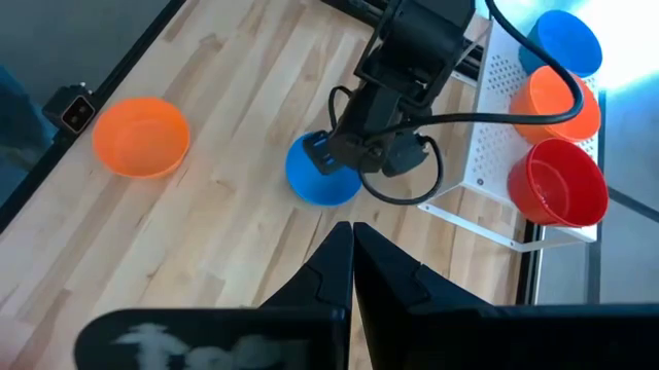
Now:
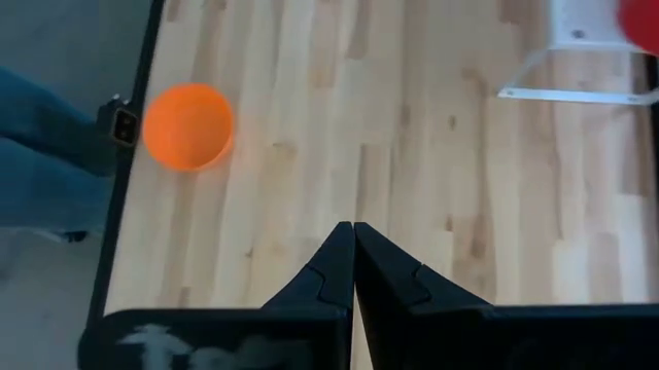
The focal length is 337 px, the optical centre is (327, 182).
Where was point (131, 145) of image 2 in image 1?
[76, 132]
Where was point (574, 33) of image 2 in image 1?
[478, 180]
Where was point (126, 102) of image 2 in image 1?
[90, 92]
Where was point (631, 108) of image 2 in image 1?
[510, 251]
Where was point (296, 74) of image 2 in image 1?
[259, 128]
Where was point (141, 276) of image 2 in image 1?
[22, 265]
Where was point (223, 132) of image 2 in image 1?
[174, 153]
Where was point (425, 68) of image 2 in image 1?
hidden
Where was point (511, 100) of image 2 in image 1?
[425, 213]
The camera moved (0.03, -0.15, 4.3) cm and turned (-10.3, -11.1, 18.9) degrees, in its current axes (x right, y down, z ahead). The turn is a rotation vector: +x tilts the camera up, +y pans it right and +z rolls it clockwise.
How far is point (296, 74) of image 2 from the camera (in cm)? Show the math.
Same point in image 1: (259, 128)
Lens distortion: small
With the camera's turn undone = (259, 128) rotated by (10.3, 11.1, -18.9) degrees = (299, 82)
Parallax in y = 82 − 74 = 8 px, too small to triangulate
Estimated depth ≈ 49.0 cm
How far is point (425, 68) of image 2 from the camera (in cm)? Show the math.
Same point in image 1: hidden, so can't triangulate
Estimated depth ≈ 48.9 cm
